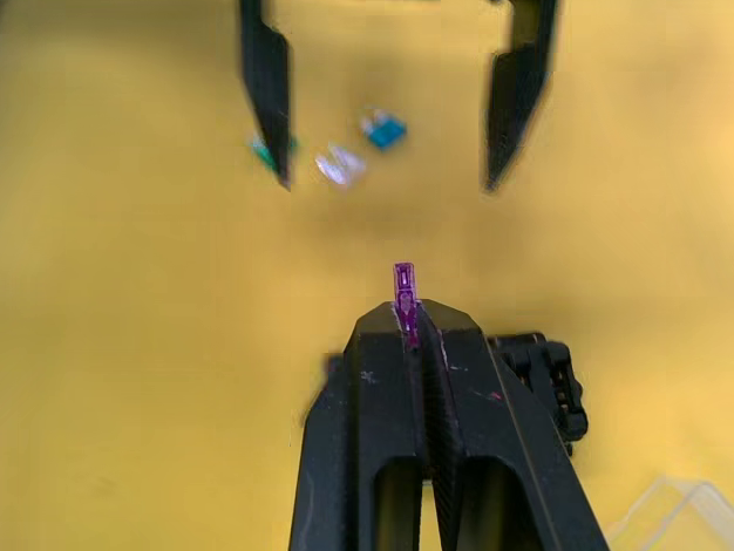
Camera distance of the purple fuse @ (403, 288)? I need it in cm. A rough figure will do.
roughly 10 centimeters
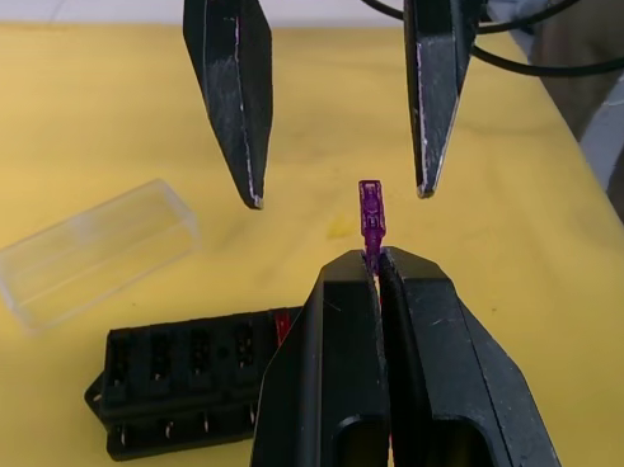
Camera distance of the surface at (135, 260)? I need it in cm. A rough figure will do.
roughly 25 centimeters
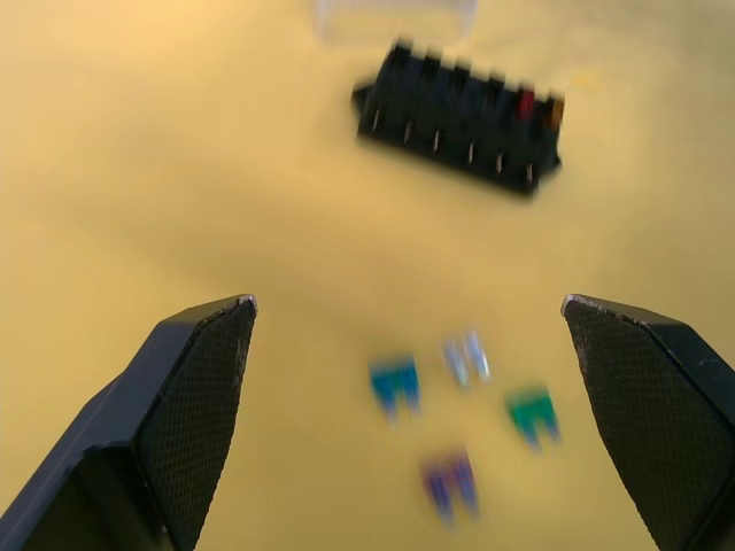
Camera distance of the red fuse @ (526, 105)? I need it in cm. A rough figure will do.
roughly 21 centimeters
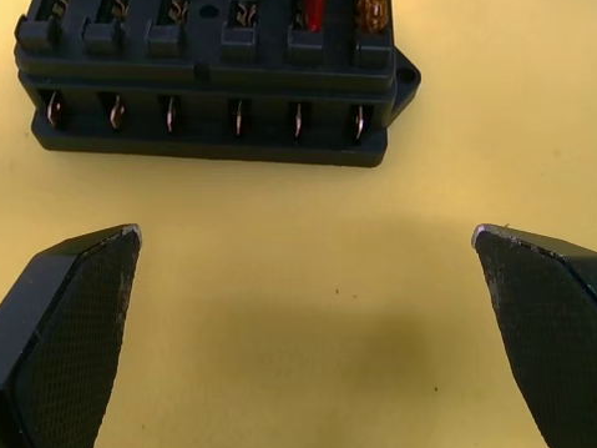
Camera distance of the surface at (302, 155)? I need it in cm. A rough figure will do.
roughly 12 centimeters
